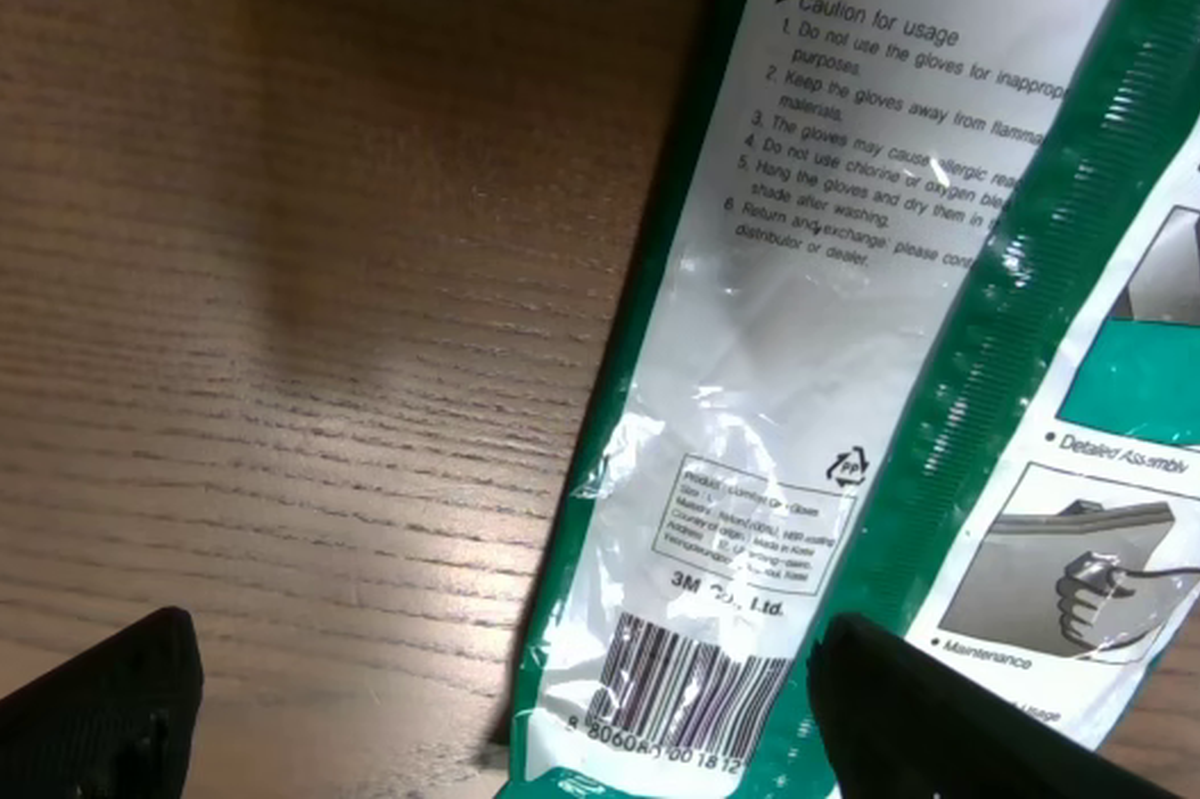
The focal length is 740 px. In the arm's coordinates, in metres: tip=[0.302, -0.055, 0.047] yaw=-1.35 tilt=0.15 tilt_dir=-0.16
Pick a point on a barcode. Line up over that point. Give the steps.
Barcode: at (686, 697)
Where the gripper would land: (481, 468)
Error right in the image ≈ 0.042 m
Error up in the image ≈ -0.045 m
Image right, in the arm's axes = (cos(yaw), sin(yaw)) = (cos(-1.35), sin(-1.35)) = (0.219, -0.976)
Image up, in the arm's axes = (-sin(yaw), cos(yaw)) = (0.976, 0.219)
Move = error right × image right + error up × image up = 0.042 × (0.219, -0.976) + (-0.045) × (0.976, 0.219) = (-0.035, -0.051) m
New position = tip + move = (0.302, -0.055) + (-0.035, -0.051) = (0.267, -0.106) m
Length of the move = √((-0.035)² + (-0.051)²) = 0.062 m
Lined up before the move (within 0.02 m)? 0.062 ≥ 0.02, so no
